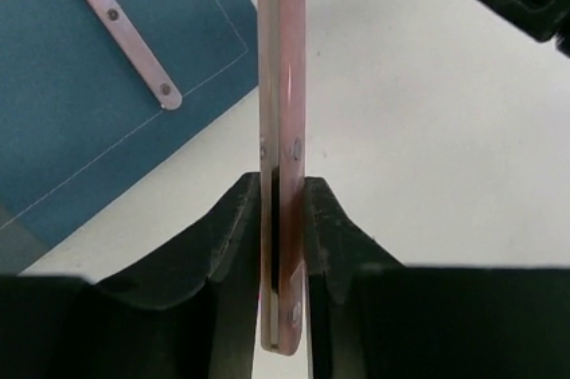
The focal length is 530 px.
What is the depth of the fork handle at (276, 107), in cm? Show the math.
Physical size ≈ 1.1 cm
Edges: (260, 108), (305, 107)
Apparent size = sqrt((305 - 260)^2 + (108 - 107)^2) = 45 px
Depth = focal length * physical size / apparent size = 530 * 1.1 / 45 = 13.0 cm
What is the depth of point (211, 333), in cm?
6.8
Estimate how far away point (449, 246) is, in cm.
42.7
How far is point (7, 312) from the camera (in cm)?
3.2
